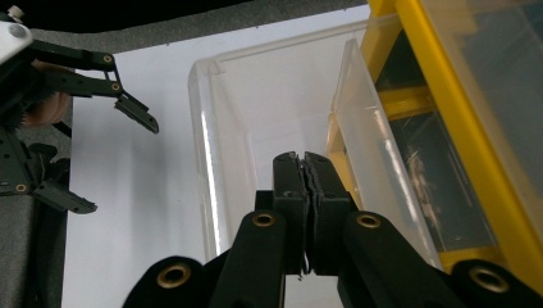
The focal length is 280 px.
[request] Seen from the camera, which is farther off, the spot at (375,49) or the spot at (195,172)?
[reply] the spot at (195,172)
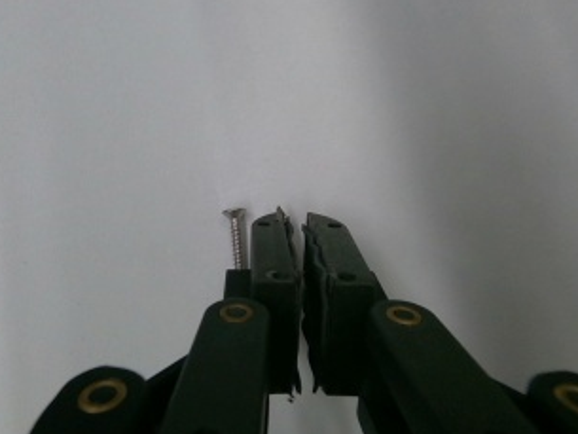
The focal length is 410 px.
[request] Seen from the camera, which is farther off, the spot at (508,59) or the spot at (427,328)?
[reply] the spot at (508,59)
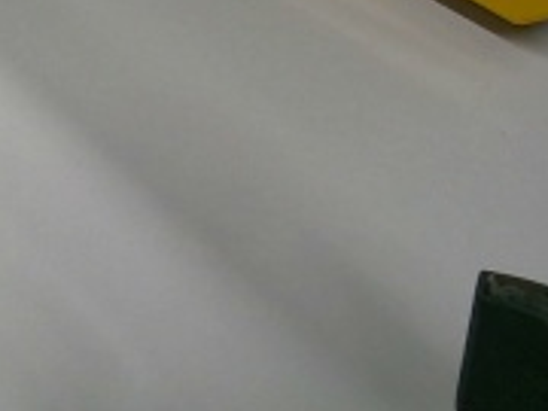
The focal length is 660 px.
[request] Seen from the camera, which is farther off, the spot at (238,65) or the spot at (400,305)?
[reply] the spot at (238,65)
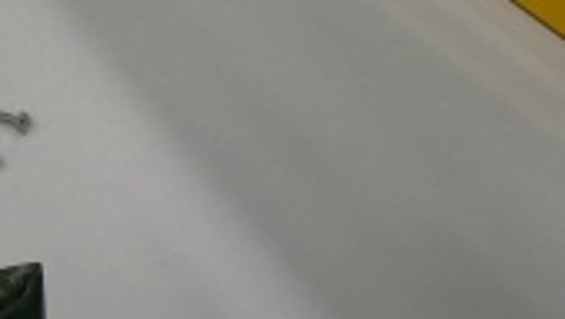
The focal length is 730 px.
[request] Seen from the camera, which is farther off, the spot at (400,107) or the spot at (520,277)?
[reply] the spot at (400,107)
